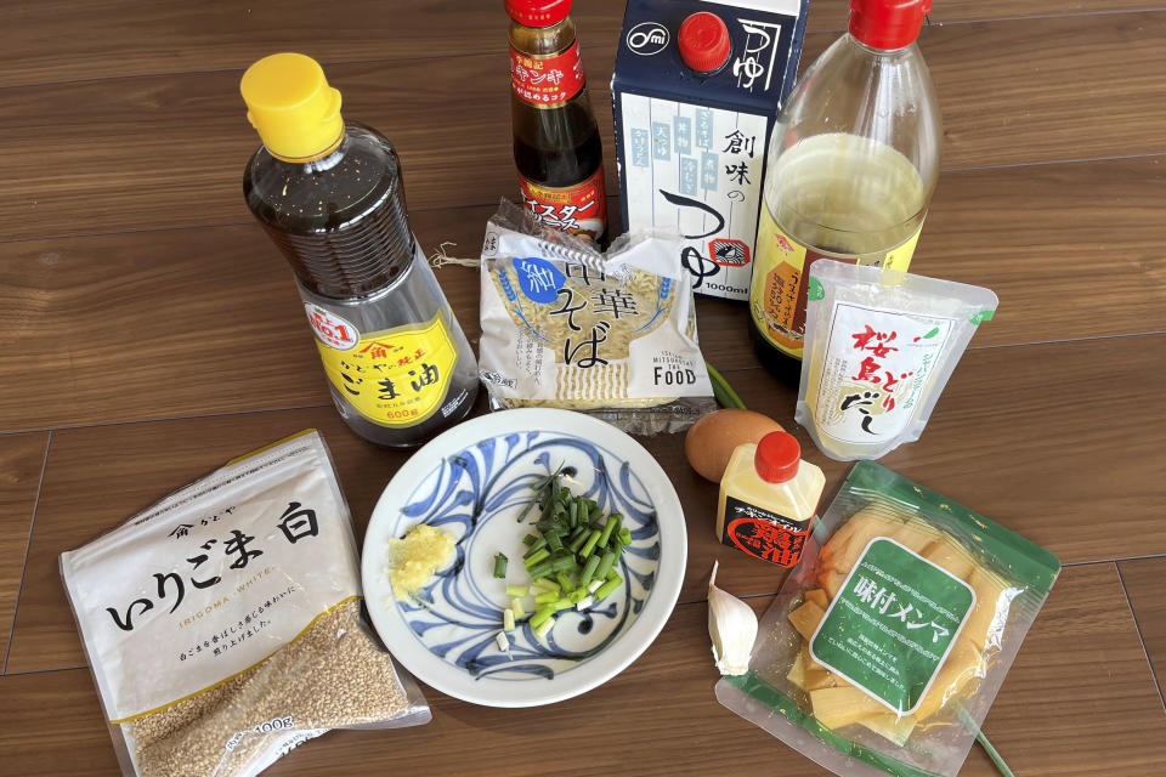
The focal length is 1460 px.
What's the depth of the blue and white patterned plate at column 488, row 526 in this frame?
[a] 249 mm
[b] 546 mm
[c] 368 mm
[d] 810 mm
d
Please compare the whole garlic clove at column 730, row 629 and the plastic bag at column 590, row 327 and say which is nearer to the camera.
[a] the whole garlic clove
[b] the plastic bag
a
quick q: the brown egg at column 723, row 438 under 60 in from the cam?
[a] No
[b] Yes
b
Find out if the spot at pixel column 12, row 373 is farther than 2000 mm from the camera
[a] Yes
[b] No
b
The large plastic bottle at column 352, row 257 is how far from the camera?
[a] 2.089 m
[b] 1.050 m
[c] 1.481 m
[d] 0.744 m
d
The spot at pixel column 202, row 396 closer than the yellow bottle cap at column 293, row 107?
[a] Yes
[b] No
b
